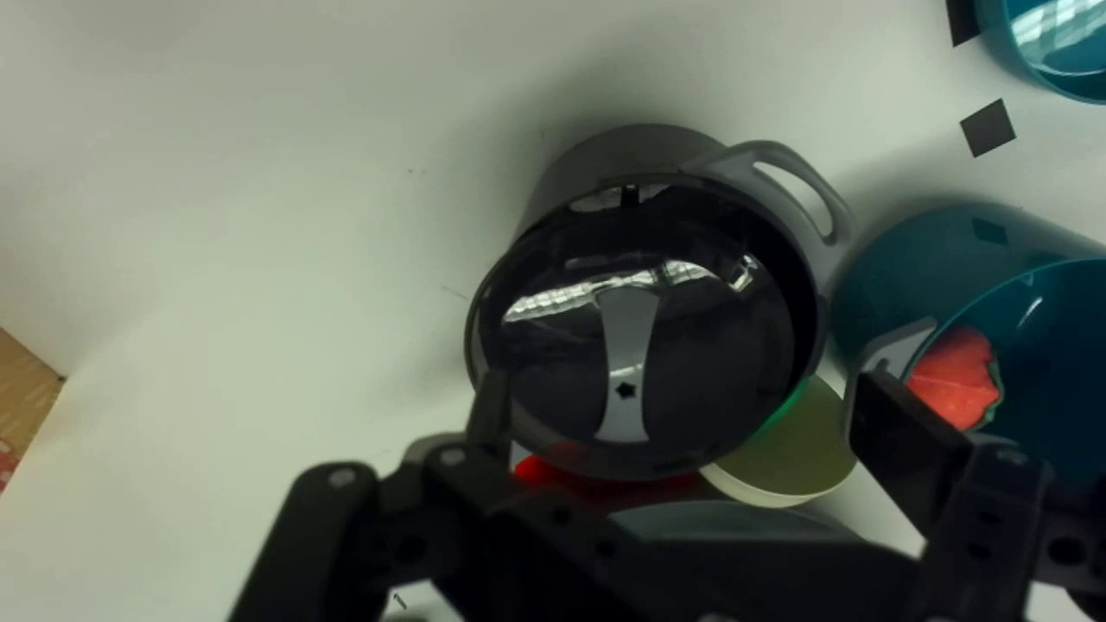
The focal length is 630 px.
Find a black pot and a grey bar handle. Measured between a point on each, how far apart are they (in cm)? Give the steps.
Black pot: at (651, 270), depth ≈ 19.6 cm
Grey bar handle: at (727, 167), depth ≈ 19.4 cm
Gap across the image ≈ 3.9 cm
Depth gap = 19.6 − 19.4 = 0.2 cm
Total distance = √(gap across the image² + depth gap²) = √(3.9² + 0.2²) = 3.9 cm
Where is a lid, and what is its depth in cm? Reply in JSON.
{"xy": [635, 320], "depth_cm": 20.2}
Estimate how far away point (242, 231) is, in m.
0.292
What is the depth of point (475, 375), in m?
0.236
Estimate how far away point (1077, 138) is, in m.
0.274
